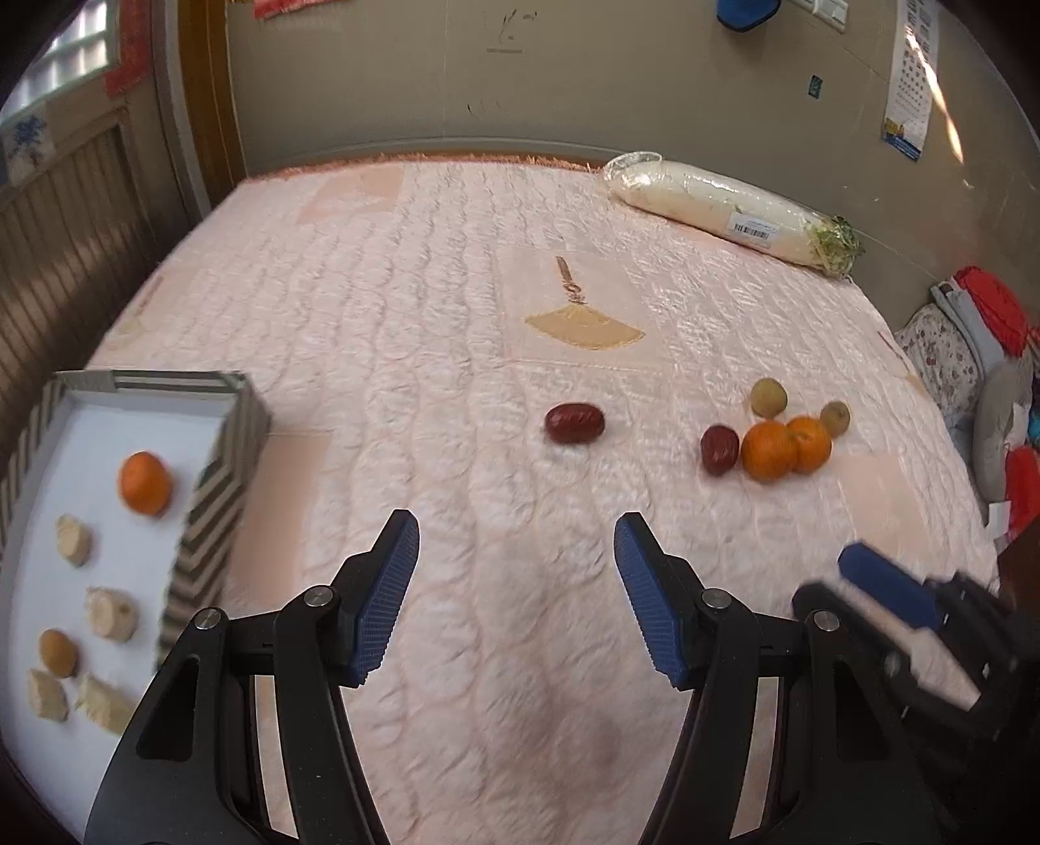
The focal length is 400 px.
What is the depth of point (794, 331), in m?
0.277
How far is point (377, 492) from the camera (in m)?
0.169
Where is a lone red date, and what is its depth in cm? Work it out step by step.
Pixel: (574, 423)
Edge pixels: (544, 424), (605, 424)
Size in pixels = 605 − 544 = 61 px
Physical size ≈ 2.9 cm
Distance = focal length × physical size ÷ size in pixels = 400 × 2.9 ÷ 61 = 19.0 cm
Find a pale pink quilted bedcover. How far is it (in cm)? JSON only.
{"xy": [454, 292], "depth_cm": 25.8}
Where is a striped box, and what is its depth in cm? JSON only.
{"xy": [224, 474], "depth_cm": 13.8}
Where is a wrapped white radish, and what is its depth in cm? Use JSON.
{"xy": [727, 205], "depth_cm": 31.8}
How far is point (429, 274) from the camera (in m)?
0.267
